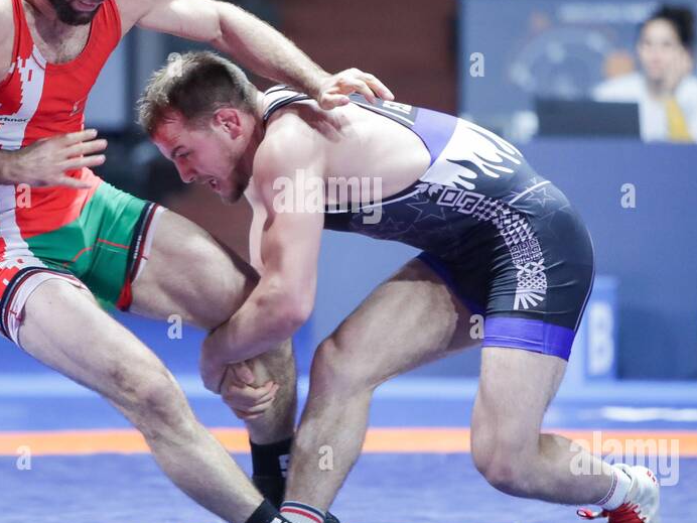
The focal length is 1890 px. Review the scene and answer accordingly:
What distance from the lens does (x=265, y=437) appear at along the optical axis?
4393mm

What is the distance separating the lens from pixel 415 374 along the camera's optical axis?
775 cm

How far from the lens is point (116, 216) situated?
4326mm

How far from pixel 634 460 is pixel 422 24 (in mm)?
6291

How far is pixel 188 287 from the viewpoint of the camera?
14.0ft

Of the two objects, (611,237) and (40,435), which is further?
(611,237)

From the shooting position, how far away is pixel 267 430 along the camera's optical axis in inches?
172

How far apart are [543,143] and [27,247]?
3.59m

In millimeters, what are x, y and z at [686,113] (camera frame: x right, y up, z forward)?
(1422, 623, 7952)

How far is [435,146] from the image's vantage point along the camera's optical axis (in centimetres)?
420

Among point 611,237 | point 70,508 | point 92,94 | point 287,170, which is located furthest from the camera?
point 92,94

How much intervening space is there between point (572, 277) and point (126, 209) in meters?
1.03

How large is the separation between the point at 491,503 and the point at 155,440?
1590 mm

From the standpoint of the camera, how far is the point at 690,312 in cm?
751

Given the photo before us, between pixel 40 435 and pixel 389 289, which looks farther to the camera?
pixel 40 435

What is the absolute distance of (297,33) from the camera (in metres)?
11.7

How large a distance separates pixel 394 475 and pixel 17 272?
6.37 ft

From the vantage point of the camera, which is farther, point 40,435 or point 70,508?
point 40,435

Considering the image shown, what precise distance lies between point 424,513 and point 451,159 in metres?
1.28

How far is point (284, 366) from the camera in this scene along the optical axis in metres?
4.39

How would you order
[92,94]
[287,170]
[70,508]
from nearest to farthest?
[287,170]
[70,508]
[92,94]

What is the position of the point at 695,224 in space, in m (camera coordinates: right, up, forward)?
(1.37, 0.15, 7.48)

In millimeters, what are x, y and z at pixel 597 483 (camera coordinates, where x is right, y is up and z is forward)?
(546, -486, 4148)
